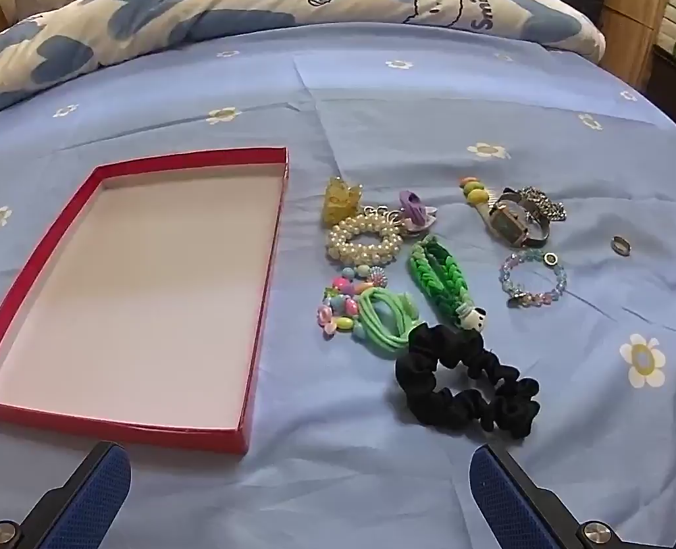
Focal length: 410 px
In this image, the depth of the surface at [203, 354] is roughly 9.7 inches.
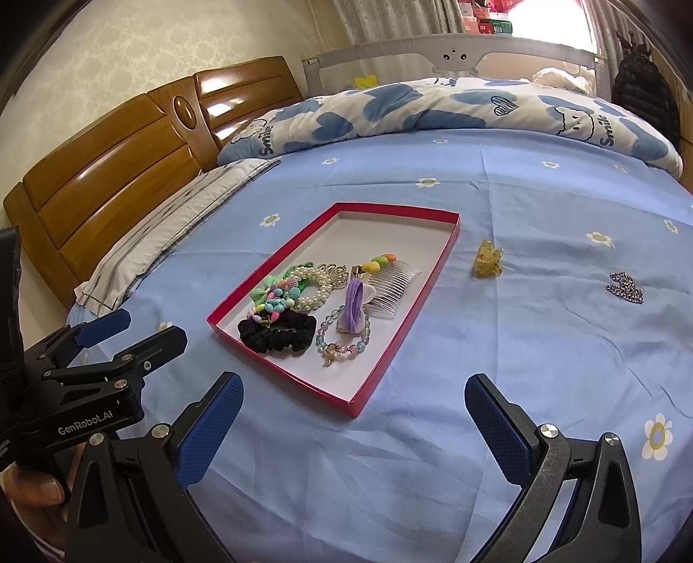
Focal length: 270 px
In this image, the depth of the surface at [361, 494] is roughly 5.9 inches.
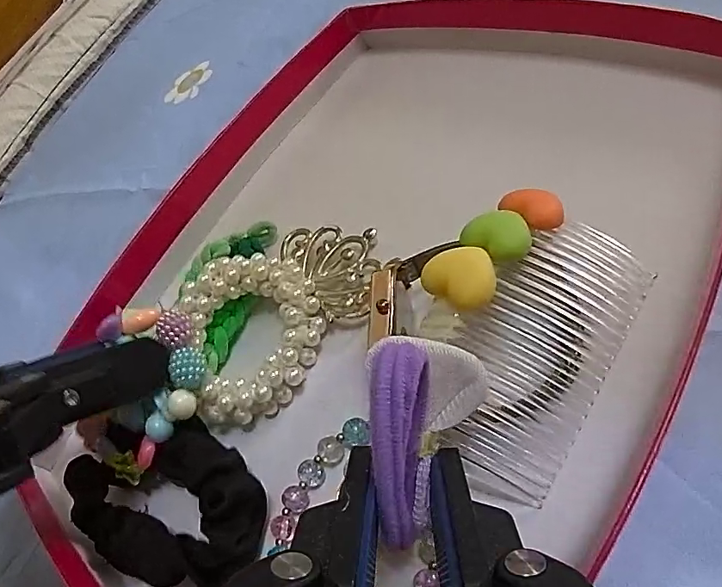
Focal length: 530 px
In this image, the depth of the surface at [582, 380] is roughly 5.2 inches.
